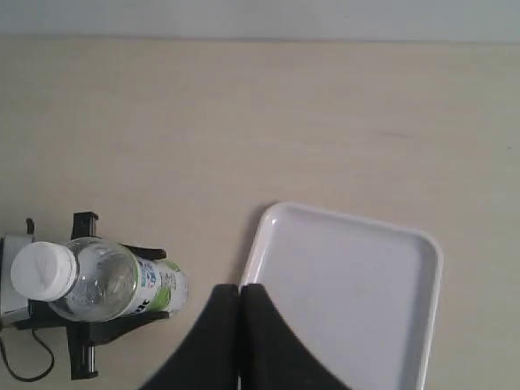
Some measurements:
To line the gripper up with the tray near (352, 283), it needs to move 12.7 cm to the right.
Measured sideways from the fingers, the position of the cap is 12.5 cm to the left.
The bottle sits 22.8 cm from the gripper's fingertips.
